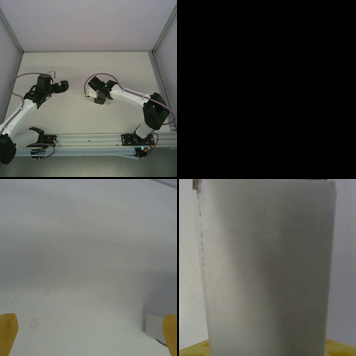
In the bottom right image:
### From the wrist camera's point of view, how high or low is the paper box seen at (x=265, y=283) relative to the gripper's aim? Report lengths in millimeters.
up: 49 mm

### Looking at this photo, what's the depth of the paper box seen at (x=265, y=283)? Report lengths in millimeters.
~53 mm

